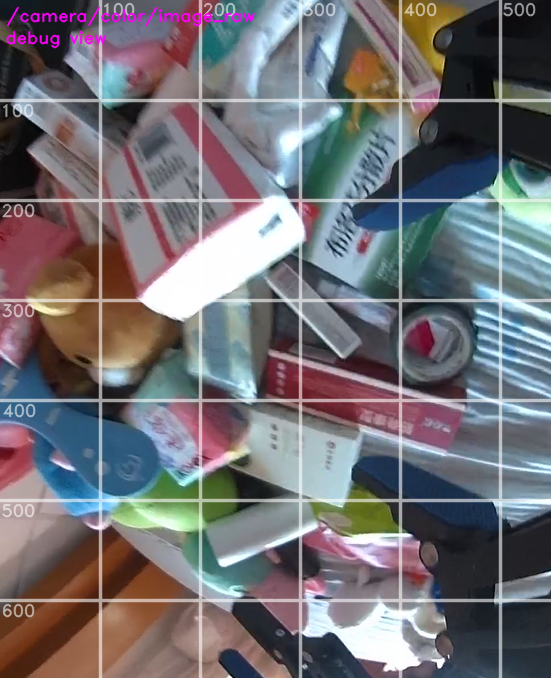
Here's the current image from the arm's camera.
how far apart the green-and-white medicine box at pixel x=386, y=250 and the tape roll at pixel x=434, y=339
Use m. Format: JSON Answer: {"value_m": 0.066}
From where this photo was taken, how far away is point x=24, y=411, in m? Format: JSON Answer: {"value_m": 0.222}
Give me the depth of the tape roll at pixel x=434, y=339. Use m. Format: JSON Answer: {"value_m": 0.209}
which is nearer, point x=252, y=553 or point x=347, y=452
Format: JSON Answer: {"value": "point x=347, y=452"}
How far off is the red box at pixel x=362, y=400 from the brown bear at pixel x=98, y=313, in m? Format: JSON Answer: {"value_m": 0.179}
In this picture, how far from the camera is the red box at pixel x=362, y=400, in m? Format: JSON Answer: {"value_m": 0.227}
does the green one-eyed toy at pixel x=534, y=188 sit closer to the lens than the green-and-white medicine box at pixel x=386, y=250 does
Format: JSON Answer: {"value": true}
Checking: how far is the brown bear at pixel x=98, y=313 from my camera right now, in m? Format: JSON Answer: {"value_m": 0.202}
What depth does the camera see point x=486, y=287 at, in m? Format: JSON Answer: {"value_m": 0.183}
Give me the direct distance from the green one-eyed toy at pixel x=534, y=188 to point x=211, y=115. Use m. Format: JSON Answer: {"value_m": 0.172}
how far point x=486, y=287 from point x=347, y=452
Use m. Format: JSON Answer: {"value_m": 0.144}
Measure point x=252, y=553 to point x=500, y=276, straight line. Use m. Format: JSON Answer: {"value_m": 0.290}
